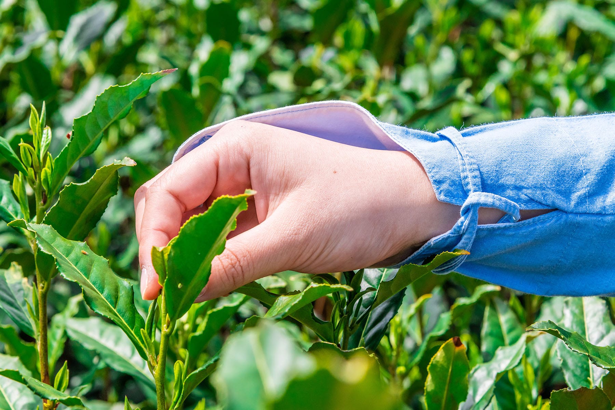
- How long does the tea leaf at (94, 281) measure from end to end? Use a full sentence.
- Along its longest axis, the tea leaf at (94, 281) measures 7.4 centimeters.
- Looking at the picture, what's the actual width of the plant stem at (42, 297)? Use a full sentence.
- Measured across, the plant stem at (42, 297) comes to 0.3 centimeters.
